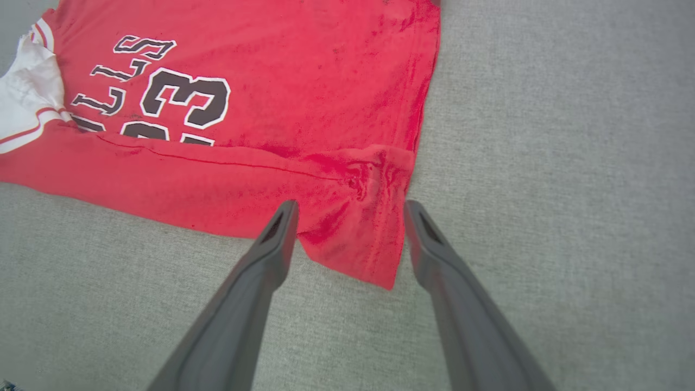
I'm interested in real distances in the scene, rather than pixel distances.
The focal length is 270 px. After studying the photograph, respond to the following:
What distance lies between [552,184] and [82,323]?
332mm

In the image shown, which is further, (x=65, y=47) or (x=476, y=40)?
(x=65, y=47)

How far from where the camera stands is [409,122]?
0.585 ft

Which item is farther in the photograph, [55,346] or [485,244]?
[55,346]

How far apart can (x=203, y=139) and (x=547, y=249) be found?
0.238 metres

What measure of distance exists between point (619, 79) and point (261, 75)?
0.862 feet

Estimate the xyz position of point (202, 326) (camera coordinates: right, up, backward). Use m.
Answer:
(-0.033, -0.031, -0.061)

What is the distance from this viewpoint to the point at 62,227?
0.199 metres

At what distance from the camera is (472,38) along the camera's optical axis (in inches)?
7.89

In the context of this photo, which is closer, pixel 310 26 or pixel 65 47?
pixel 310 26

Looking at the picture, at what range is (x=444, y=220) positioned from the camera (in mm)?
162

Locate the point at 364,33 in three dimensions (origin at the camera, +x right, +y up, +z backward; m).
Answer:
(0.015, 0.128, -0.211)

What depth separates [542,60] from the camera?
188mm

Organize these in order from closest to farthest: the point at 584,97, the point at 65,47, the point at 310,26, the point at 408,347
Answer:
the point at 408,347 → the point at 584,97 → the point at 310,26 → the point at 65,47

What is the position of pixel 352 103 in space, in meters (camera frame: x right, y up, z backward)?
(0.005, 0.064, -0.190)

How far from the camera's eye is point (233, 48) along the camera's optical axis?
224 mm

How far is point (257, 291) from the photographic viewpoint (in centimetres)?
7.1

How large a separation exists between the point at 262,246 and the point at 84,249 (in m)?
0.202

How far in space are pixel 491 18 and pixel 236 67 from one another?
208 mm

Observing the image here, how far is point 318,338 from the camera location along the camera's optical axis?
0.509ft

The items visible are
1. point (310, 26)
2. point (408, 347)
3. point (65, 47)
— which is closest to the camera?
point (408, 347)

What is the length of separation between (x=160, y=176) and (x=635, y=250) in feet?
0.985

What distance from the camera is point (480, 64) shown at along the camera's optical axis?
0.191 m
